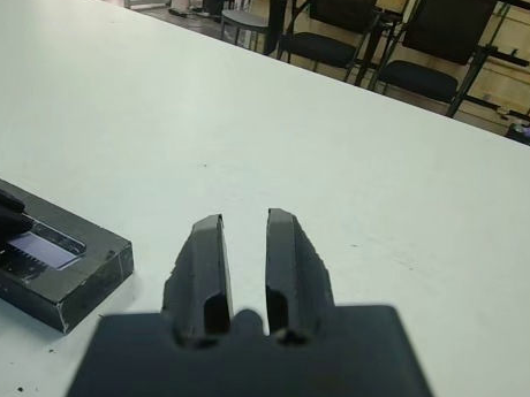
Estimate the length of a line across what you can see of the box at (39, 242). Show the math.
Real size ≈ 6.0 cm
Opposite edges: (6, 301), (60, 207)
Size in the image = √((60 − 6)² + (301 − 207)²) = 108 px
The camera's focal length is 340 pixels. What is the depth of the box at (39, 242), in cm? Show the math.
Distance from the camera = focal length × real size ÷ size in the image = 340 × 6.0 ÷ 108 = 18.9 cm
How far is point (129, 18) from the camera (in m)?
0.658
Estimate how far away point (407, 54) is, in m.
2.352
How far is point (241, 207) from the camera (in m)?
0.281
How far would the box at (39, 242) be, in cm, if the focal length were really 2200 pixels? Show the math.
Distance from the camera = focal length × real size ÷ size in the image = 2200 × 6.0 ÷ 108 = 122.2 cm
